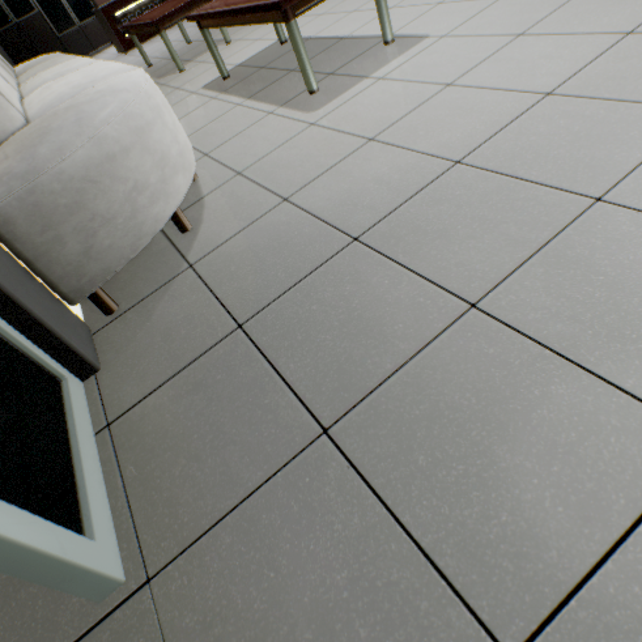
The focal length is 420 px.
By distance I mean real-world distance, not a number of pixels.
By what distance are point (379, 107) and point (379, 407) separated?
5.49ft

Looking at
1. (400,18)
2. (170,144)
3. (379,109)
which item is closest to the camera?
(170,144)

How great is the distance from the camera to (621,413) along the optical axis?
86 centimetres

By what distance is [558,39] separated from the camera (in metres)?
1.91

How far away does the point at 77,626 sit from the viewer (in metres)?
0.92

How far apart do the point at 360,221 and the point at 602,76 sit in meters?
1.09

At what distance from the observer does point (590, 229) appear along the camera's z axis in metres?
1.16

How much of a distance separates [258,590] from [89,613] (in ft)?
1.32

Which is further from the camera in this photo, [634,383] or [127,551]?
[127,551]

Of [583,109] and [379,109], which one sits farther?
[379,109]

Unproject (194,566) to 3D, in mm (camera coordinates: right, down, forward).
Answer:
(-275, 522, 921)

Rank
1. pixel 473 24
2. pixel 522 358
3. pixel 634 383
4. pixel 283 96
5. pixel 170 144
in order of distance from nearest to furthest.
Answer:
1. pixel 634 383
2. pixel 522 358
3. pixel 170 144
4. pixel 473 24
5. pixel 283 96

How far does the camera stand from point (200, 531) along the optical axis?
97 centimetres

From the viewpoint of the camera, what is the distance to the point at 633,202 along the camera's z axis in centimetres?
117

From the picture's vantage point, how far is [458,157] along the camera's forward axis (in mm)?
1573

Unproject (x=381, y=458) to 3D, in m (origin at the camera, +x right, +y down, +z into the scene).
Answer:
(0.13, 0.29, 0.94)

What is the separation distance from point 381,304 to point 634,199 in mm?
735

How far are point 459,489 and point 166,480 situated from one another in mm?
703

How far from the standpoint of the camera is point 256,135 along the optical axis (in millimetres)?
2397

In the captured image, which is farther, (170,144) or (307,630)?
(170,144)

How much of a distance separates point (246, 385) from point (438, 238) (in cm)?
74

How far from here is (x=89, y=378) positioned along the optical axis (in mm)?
1441

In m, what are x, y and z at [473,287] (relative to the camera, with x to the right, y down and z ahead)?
(0.41, -0.10, 1.16)
